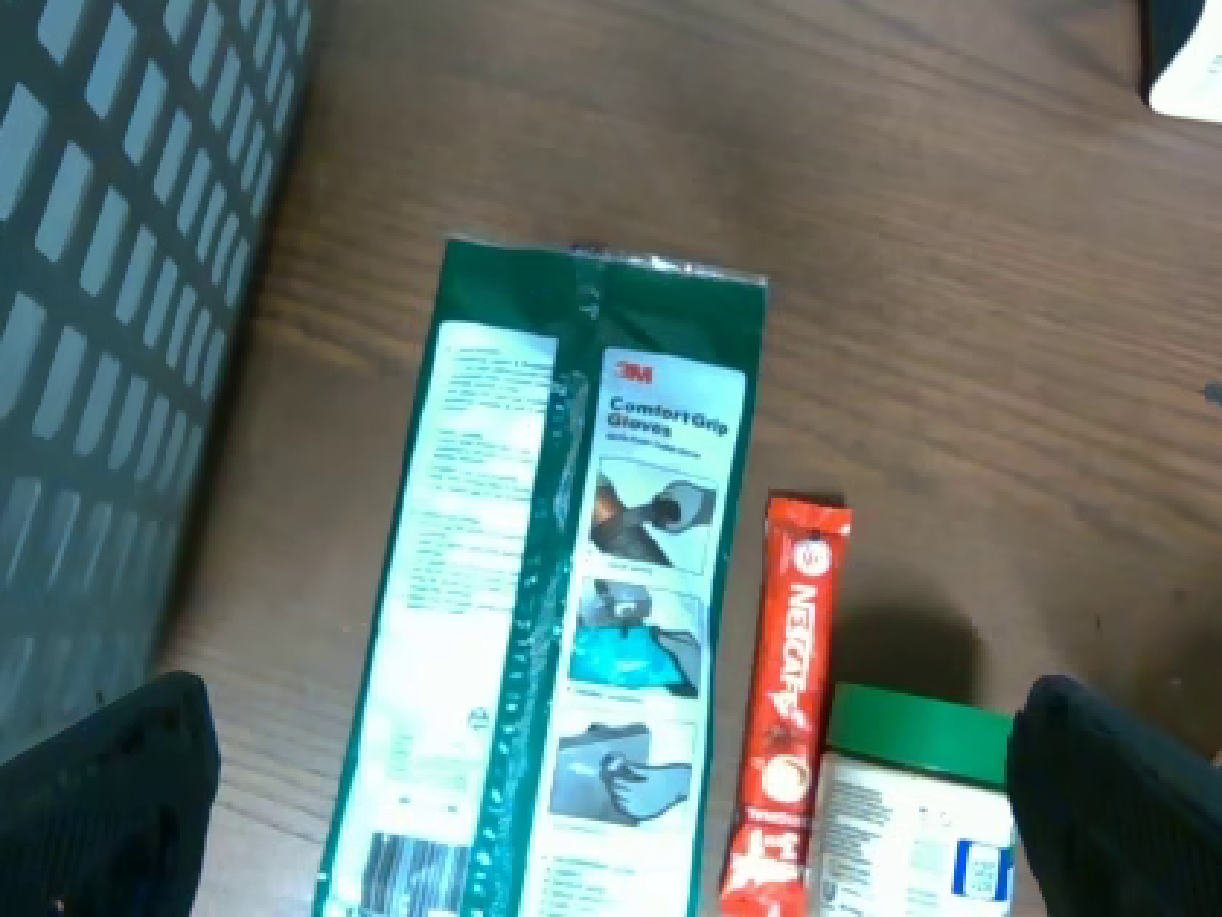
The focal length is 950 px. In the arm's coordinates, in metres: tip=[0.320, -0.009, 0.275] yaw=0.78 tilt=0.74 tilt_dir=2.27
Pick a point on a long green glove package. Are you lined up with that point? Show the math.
Long green glove package: at (519, 810)
Where the gripper would land if it went straight down: (544, 682)
Gap right in the picture ≈ -0.008 m
Gap up in the picture ≈ -0.044 m
Picture right, in the arm's axes = (cos(yaw), sin(yaw)) = (cos(0.78), sin(0.78)) = (0.711, 0.703)
Picture up, in the arm's axes = (-sin(yaw), cos(yaw)) = (-0.703, 0.711)
Move = gap right × picture right + gap up × picture up = -0.008 × (0.711, 0.703) + (-0.044) × (-0.703, 0.711) = (0.025, -0.037) m
New position = tip + move = (0.320, -0.009) + (0.025, -0.037) = (0.345, -0.046) m
Distance to move = √(0.025² + (-0.037)²) = 0.045 m
Lined up (within 0.02 m)? 0.045 ≥ 0.02, so no
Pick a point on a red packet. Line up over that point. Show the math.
Red packet: at (810, 525)
Where the gripper would land if it went straight down: (544, 682)
Gap right in the picture ≈ 0.105 m
Gap up in the picture ≈ 0.062 m
Picture right, in the arm's axes = (cos(yaw), sin(yaw)) = (cos(0.78), sin(0.78)) = (0.711, 0.703)
Picture up, in the arm's axes = (-sin(yaw), cos(yaw)) = (-0.703, 0.711)
Move = gap right × picture right + gap up × picture up = 0.105 × (0.711, 0.703) + 0.062 × (-0.703, 0.711) = (0.031, 0.118) m
New position = tip + move = (0.320, -0.009) + (0.031, 0.118) = (0.351, 0.109) m
Distance to move = √(0.031² + 0.118²) = 0.122 m
Lined up to begin with (within 0.02 m)? 0.122 ≥ 0.02, so no
